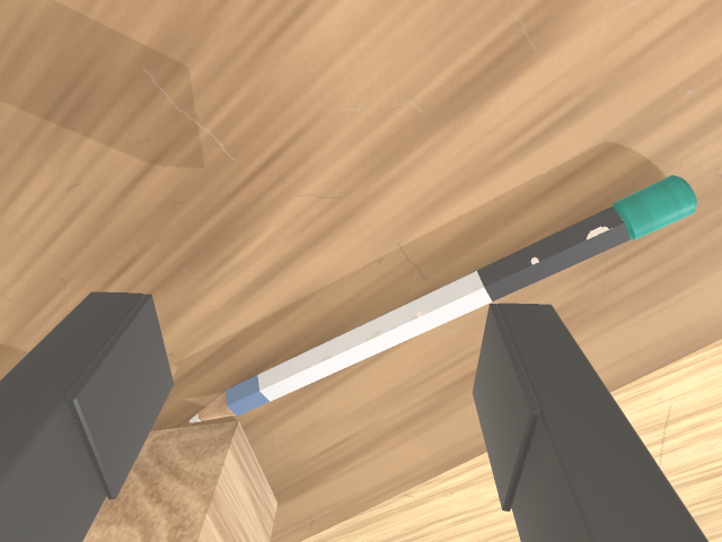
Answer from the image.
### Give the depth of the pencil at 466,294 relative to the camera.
4.3in

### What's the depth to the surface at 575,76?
3.7in

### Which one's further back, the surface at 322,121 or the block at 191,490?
the block at 191,490

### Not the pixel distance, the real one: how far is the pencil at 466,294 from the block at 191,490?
3.6in

